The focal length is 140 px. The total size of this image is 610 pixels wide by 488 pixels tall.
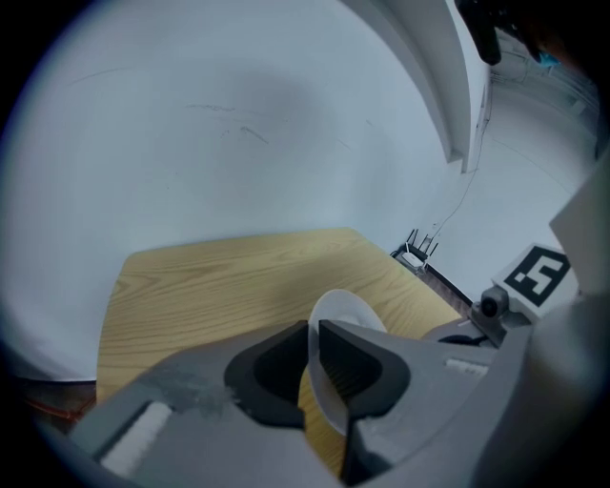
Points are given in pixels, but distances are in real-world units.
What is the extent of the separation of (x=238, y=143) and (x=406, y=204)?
0.85 meters

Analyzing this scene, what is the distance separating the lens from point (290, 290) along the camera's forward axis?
213 mm

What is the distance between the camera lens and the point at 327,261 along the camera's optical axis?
0.29m

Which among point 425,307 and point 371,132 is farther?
point 371,132

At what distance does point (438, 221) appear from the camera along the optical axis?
1.34 m

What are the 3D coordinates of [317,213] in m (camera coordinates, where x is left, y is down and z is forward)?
(-0.026, -0.086, 0.381)

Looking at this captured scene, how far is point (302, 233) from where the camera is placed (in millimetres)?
359

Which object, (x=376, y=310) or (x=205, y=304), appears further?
(x=376, y=310)

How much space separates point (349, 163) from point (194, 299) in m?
0.43

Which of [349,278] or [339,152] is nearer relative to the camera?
[349,278]

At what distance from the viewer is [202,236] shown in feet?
0.81

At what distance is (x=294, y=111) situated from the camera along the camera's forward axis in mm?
208

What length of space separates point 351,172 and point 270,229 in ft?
0.87

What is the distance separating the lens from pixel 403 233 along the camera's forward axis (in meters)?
0.99

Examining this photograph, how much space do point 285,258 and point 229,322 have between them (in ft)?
0.48

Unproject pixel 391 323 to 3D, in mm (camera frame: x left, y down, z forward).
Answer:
(-131, 122, 192)

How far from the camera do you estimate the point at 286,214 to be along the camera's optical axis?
329 mm
